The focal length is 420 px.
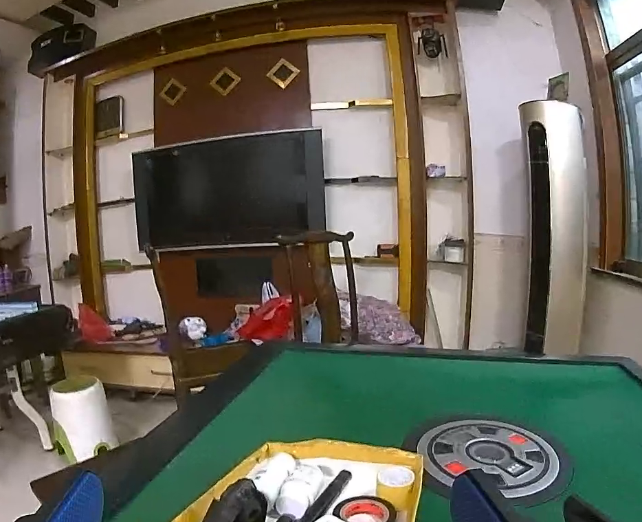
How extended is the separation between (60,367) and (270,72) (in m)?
2.461

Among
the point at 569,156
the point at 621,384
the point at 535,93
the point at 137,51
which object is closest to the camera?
the point at 621,384

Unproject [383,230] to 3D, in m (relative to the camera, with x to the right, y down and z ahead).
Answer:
(0.376, -0.187, 2.520)

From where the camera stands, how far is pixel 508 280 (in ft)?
7.827

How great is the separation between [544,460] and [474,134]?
7.480ft

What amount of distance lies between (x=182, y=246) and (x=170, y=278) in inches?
11.18

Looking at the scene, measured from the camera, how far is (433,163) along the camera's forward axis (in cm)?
240.6

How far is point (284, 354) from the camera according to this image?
905 mm

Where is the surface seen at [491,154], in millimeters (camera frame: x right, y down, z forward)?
(1027, -679, 2370)

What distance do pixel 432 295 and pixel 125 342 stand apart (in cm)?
194.0

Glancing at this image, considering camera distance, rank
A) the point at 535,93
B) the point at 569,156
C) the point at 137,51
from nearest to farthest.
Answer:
the point at 569,156 → the point at 535,93 → the point at 137,51

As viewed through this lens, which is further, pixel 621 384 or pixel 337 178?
pixel 337 178

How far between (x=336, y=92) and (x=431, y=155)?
2.256 ft

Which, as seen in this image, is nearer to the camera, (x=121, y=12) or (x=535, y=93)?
(x=535, y=93)

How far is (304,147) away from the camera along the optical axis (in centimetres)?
242.5

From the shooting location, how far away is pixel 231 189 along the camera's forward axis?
2522 mm

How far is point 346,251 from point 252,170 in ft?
2.937

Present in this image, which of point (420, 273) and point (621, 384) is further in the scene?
point (420, 273)

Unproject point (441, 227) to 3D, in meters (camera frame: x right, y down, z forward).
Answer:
(0.709, -0.216, 2.426)

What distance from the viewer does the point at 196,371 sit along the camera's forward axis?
159.0cm

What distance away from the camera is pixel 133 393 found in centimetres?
240.3

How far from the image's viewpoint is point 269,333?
90.84 inches

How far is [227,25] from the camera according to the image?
2437 mm
